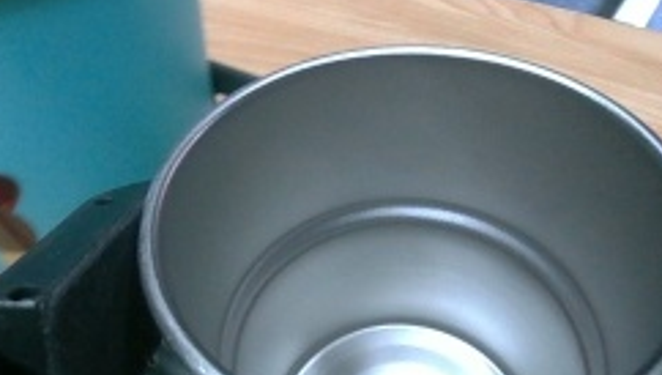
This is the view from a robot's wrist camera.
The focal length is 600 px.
Input: Can you tell me which is farther away, point column 77, row 69 or the steel cup near column 419, row 272?
Output: the steel cup near column 419, row 272
Input: Relative to the camera, is point column 127, row 209 farther off than point column 518, row 168?
Output: no
Input: I need the actual distance from point column 61, row 171 to the steel cup near column 419, row 272, not the on-screen one.
Output: 76 mm
Input: Is point column 543, row 236 less than 300 mm away from where the picture was taken?
Output: yes
